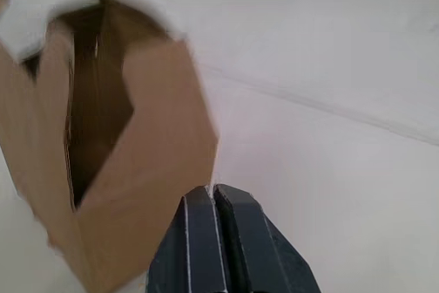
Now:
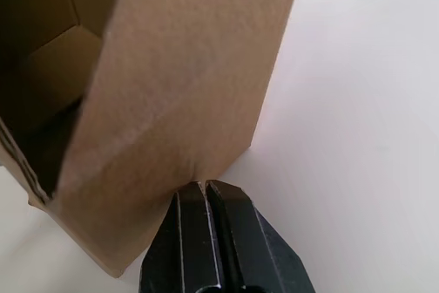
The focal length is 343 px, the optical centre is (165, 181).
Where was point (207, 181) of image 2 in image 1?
on the gripper
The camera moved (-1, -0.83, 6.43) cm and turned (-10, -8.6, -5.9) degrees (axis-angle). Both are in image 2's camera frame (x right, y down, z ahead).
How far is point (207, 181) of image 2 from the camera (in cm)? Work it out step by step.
Same point in image 1: it moves with the camera, so can't triangulate
Depth by eye ≈ 9.1 cm
